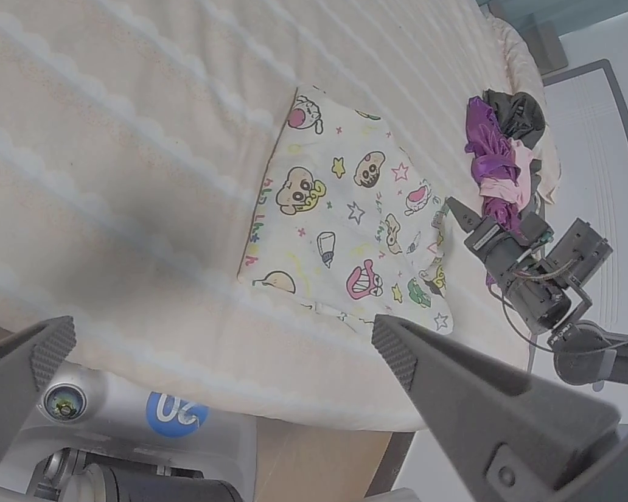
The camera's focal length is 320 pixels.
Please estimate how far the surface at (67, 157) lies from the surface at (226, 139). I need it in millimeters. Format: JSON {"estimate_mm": 137}
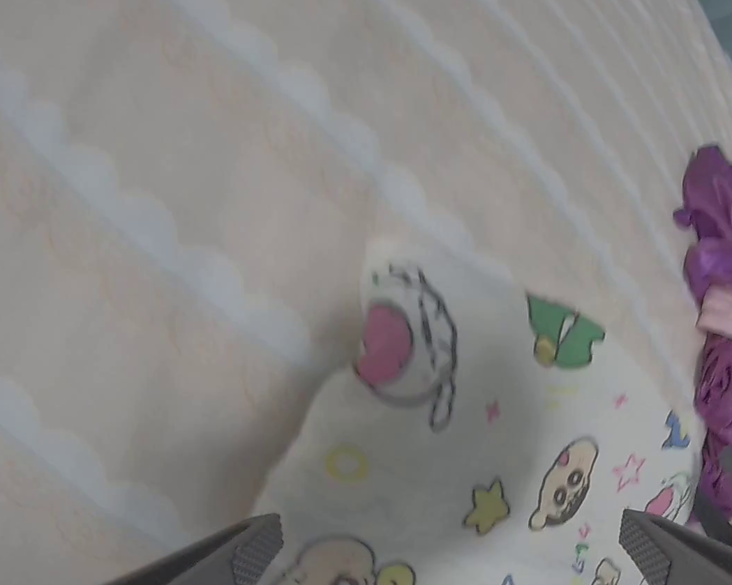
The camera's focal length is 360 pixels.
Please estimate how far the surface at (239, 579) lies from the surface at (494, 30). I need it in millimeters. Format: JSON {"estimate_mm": 277}
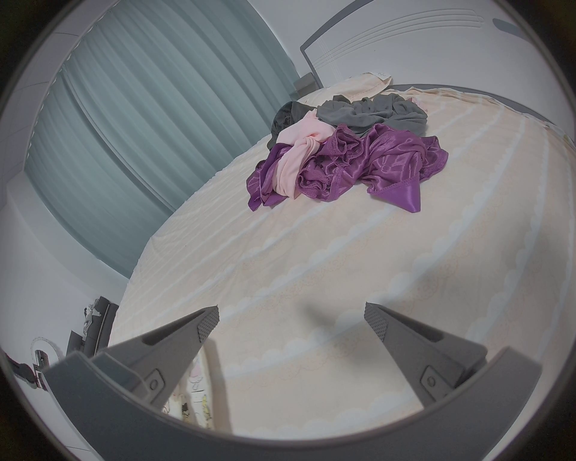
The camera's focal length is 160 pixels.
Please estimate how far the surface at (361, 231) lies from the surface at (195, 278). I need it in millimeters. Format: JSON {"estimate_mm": 321}
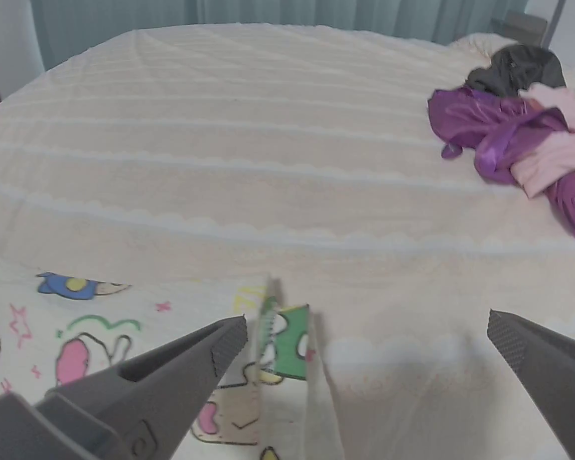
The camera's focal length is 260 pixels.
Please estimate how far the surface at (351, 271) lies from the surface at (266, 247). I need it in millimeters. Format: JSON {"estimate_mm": 59}
